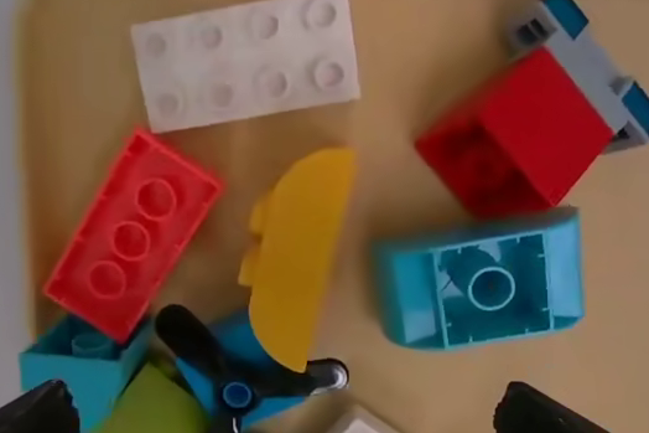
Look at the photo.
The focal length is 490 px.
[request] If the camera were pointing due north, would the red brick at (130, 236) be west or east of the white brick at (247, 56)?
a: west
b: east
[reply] a: west
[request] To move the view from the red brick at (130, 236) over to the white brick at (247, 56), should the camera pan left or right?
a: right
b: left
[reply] a: right
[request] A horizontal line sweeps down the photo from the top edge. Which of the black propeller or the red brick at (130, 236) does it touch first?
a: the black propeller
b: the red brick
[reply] b: the red brick
